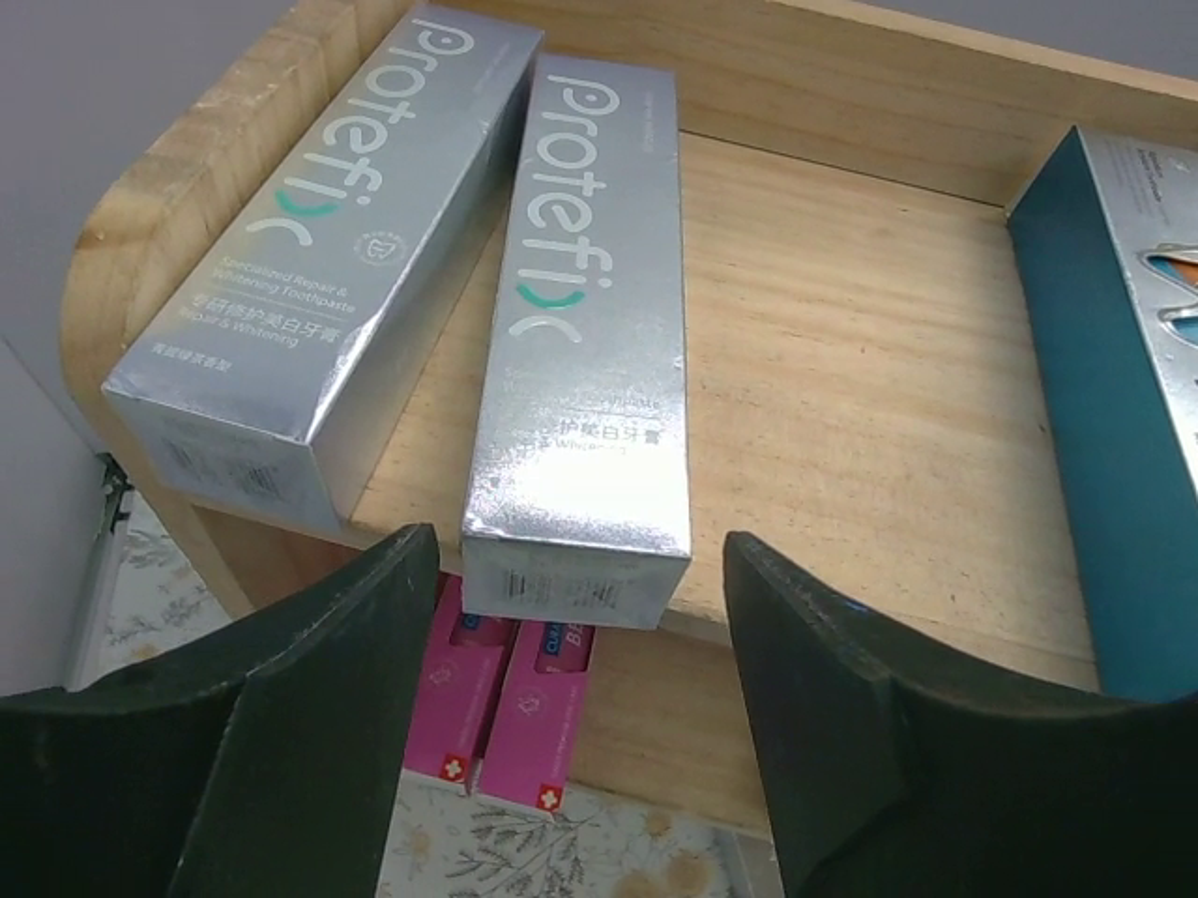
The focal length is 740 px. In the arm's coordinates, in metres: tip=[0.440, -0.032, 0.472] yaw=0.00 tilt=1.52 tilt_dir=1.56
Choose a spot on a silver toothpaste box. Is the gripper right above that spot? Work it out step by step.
Silver toothpaste box: at (264, 391)
Where the gripper would land: (577, 544)
Error right in the picture: about -0.064 m
Error up in the picture: about 0.020 m
Picture right, in the arm's axes = (cos(yaw), sin(yaw)) = (cos(0.00), sin(0.00)) = (1.000, 0.000)
Picture up, in the arm's axes = (-sin(yaw), cos(yaw)) = (0.000, 1.000)
Move = error right * picture right + error up * picture up = -0.064 * (1.000, 0.000) + 0.020 * (0.000, 1.000) = (-0.064, 0.020) m
New position = tip + move = (0.440, -0.032) + (-0.064, 0.020) = (0.376, -0.012) m
Distance to move = sqrt((-0.064)^2 + 0.020^2) = 0.067 m
Lined up (within 0.02 m)? 0.067 >= 0.02, so no
